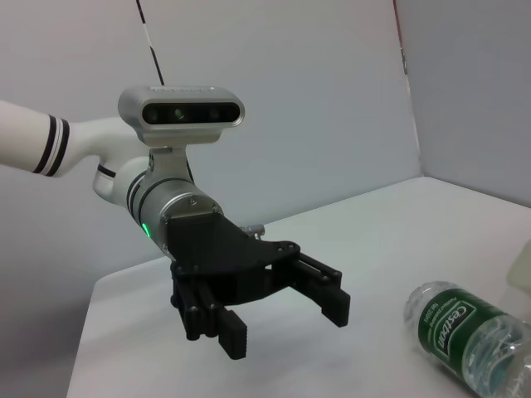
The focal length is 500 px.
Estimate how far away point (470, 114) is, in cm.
74.3
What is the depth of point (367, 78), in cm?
85.7
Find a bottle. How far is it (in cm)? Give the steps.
Position in the image: (470, 332)
Edges: (451, 371), (489, 303)
Size in the image = sqrt((489 - 451)**2 + (371 - 303)**2) = 78 px
Actual size ~ 5.8 cm
Distance = focal length * actual size / size in the image = 500 * 5.8 / 78 = 37.2 cm
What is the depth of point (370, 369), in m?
0.431
